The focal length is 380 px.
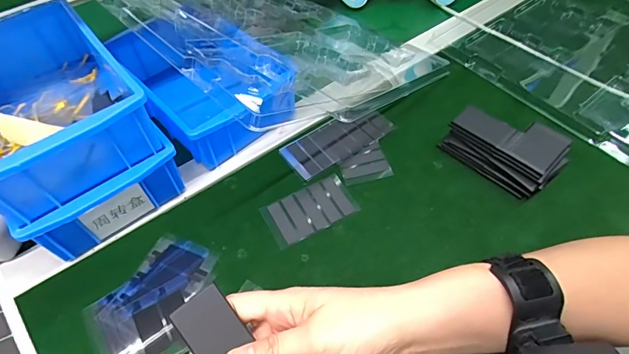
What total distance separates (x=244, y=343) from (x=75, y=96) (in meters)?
0.282

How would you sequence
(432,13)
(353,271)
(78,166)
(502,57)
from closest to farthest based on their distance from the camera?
(78,166) → (353,271) → (502,57) → (432,13)

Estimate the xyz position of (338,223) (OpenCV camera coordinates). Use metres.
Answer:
(0.023, 0.043, 0.361)

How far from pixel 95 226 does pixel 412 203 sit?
11.40 inches

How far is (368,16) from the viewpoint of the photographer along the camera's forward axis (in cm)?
63.6

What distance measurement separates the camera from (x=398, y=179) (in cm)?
39.0

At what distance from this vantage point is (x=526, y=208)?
371 millimetres

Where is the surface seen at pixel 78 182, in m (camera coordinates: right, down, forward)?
(-0.185, 0.004, 0.302)

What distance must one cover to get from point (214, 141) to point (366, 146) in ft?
0.526

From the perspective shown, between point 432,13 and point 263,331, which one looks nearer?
point 263,331

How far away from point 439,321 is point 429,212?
0.150 meters

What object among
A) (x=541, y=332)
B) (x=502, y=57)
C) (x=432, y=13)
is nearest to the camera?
(x=541, y=332)

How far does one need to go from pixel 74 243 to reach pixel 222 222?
125 millimetres

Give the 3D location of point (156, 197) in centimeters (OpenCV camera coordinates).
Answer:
(-14.9, 1.9, 36.4)

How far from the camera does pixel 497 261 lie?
25.7cm

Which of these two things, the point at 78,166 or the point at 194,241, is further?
the point at 194,241

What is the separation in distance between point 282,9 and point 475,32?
0.279 m

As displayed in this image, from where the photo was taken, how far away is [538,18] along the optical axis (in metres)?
0.574

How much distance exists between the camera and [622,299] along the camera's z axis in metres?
0.251

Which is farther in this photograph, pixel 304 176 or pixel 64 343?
pixel 304 176

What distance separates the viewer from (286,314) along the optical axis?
0.796 ft

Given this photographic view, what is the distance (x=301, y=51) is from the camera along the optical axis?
0.441m

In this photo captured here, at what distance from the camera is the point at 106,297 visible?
12.89 inches
